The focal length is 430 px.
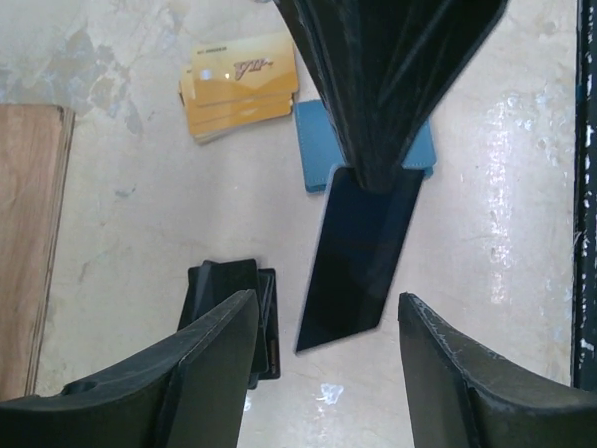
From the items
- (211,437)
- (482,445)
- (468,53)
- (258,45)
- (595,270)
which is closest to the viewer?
(482,445)

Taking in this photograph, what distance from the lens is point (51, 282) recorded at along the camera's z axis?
0.368 m

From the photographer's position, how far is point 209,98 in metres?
0.367

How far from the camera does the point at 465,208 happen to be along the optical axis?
0.333 meters

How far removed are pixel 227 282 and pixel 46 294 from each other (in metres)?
0.149

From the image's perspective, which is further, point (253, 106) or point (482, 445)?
point (253, 106)

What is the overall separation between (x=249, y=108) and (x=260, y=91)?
0.017m

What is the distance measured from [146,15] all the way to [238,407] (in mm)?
385

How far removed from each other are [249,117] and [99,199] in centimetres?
14.2

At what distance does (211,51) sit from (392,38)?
27.9 cm

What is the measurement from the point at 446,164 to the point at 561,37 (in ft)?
0.509

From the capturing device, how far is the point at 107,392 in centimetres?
7.2

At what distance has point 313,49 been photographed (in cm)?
13.8

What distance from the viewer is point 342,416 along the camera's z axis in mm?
317

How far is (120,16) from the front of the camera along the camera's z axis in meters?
0.407

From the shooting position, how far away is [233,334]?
4.72 inches

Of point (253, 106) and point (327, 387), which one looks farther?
point (253, 106)

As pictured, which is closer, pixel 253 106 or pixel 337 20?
pixel 337 20

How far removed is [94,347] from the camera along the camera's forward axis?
0.353 metres

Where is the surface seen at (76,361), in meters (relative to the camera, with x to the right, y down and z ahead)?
(-0.172, 0.108, 0.353)

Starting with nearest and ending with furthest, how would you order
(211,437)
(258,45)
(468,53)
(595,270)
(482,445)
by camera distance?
(482,445)
(211,437)
(468,53)
(595,270)
(258,45)

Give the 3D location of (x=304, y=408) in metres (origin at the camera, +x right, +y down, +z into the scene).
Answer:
(0.005, 0.139, 0.322)

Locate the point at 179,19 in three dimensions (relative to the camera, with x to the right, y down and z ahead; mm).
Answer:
(-104, -182, 399)
